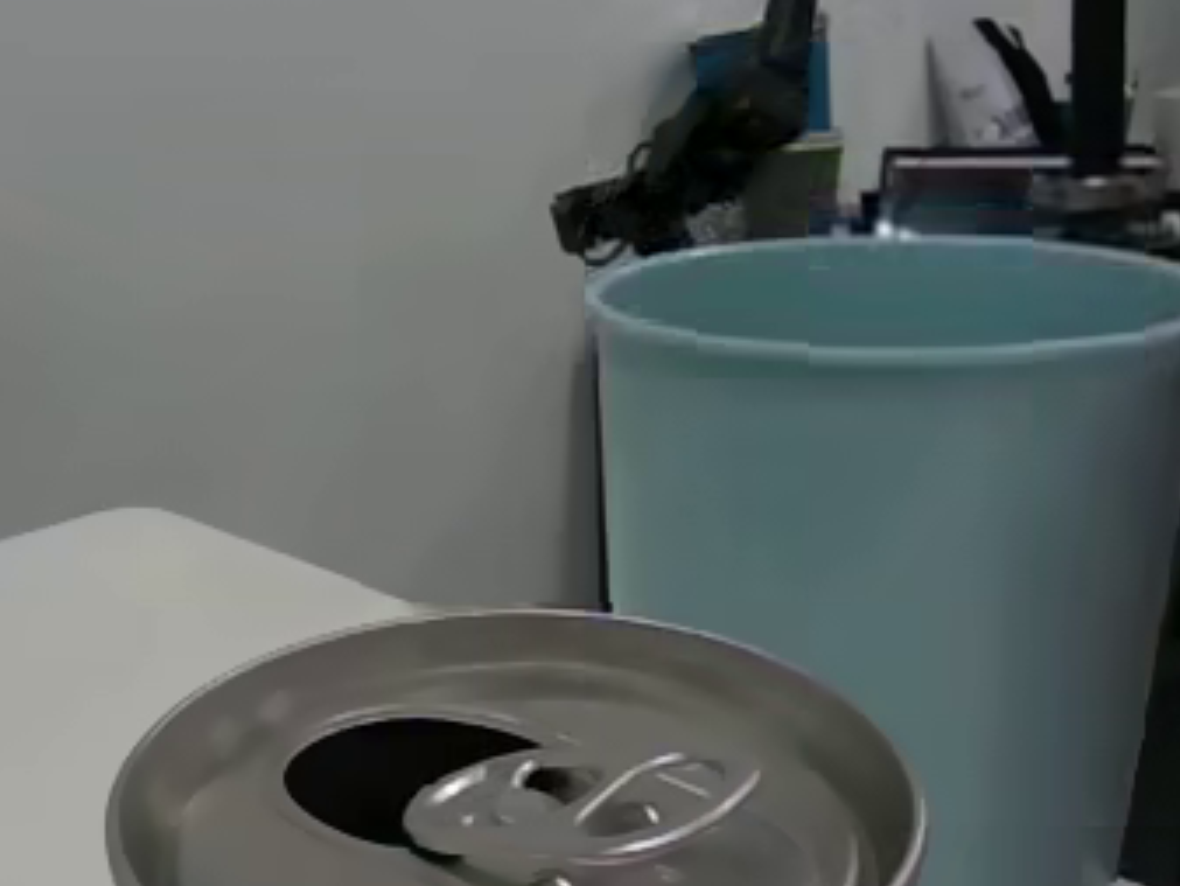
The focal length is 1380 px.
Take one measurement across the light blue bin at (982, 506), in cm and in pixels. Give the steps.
Physical size ≈ 13.9 cm
Edge pixels: (613, 596), (1143, 698)
Size in pixels = √((1143 - 613)² + (698 - 596)²) = 540 px
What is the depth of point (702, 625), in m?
0.347
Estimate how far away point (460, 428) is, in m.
1.830
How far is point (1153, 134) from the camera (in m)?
2.680
